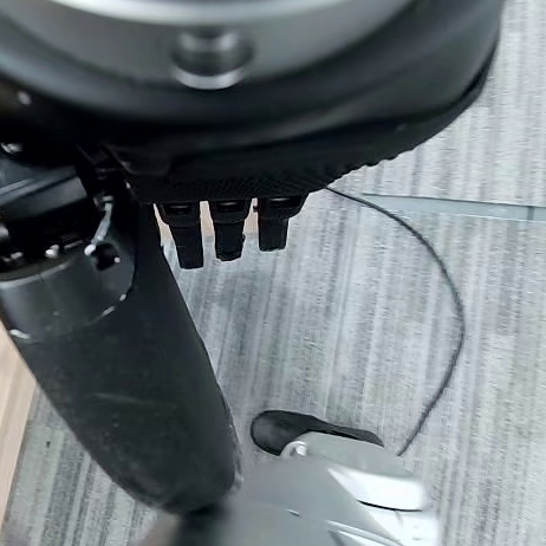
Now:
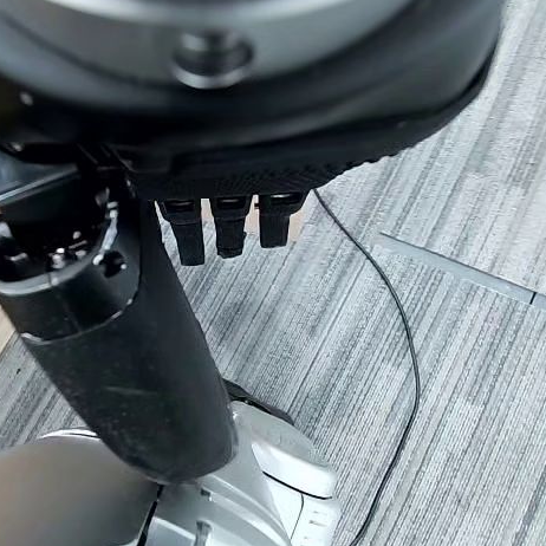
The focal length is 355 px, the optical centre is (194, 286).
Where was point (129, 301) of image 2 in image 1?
on the gripper
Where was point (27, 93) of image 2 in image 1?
on the gripper
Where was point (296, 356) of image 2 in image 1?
[319, 341]
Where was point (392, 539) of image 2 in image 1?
[468, 490]
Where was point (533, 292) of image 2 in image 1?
[529, 207]
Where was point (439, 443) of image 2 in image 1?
[484, 383]
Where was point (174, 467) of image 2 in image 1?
on the gripper
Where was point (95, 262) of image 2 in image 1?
moved
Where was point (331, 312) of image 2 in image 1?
[340, 287]
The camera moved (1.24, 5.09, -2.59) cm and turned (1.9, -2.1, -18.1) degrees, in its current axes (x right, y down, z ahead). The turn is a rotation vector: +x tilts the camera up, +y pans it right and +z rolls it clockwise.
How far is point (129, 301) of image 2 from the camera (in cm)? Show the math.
Match in image 1: it moves with the camera, so can't triangulate
Depth ≈ 8.4 cm
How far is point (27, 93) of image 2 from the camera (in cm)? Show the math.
Match in image 1: it moves with the camera, so can't triangulate
Depth ≈ 4.7 cm
